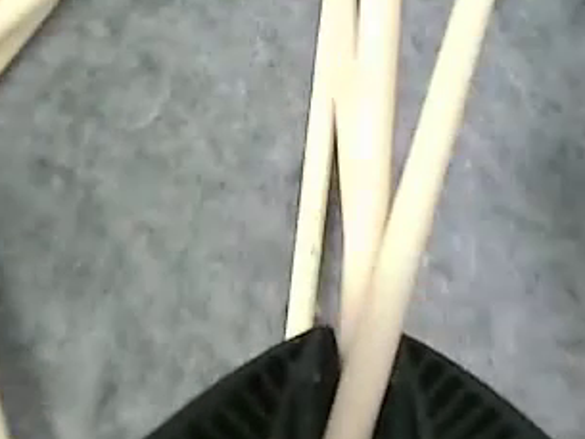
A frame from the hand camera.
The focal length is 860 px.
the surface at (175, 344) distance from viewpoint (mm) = 193
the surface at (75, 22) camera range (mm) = 175
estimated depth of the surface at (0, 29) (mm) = 175
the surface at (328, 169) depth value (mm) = 177
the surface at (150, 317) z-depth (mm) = 192
